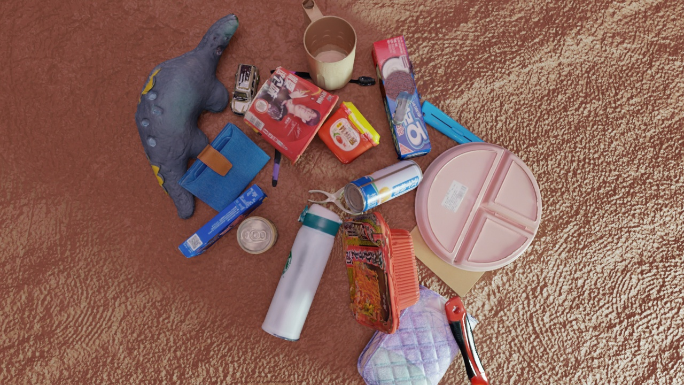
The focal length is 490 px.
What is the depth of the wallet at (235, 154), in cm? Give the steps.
Edges: (250, 139), (200, 199)
Physical size across the view ≈ 13.1 cm
Apparent size = √((250 - 200)² + (199 - 139)²) = 78 px
Depth = focal length · physical size / apparent size = 490 · 13.1 / 78 = 82.3 cm
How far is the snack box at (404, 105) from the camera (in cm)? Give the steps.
Edges: (386, 39), (415, 157)
Physical size across the view ≈ 21.3 cm
Apparent size = √((415 - 386)² + (157 - 39)²) = 122 px
Depth = focal length · physical size / apparent size = 490 · 21.3 / 122 = 85.5 cm
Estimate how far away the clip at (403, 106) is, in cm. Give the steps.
Edges: (407, 92), (394, 124)
Physical size across the view ≈ 5.8 cm
Apparent size = √((407 - 394)² + (124 - 92)²) = 35 px
Depth = focal length · physical size / apparent size = 490 · 5.8 / 35 = 81.2 cm
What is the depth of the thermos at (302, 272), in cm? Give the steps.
Edges: (325, 207), (277, 337)
Physical size across the view ≈ 23.3 cm
Apparent size = √((325 - 277)² + (337 - 207)²) = 139 px
Depth = focal length · physical size / apparent size = 490 · 23.3 / 139 = 82.1 cm
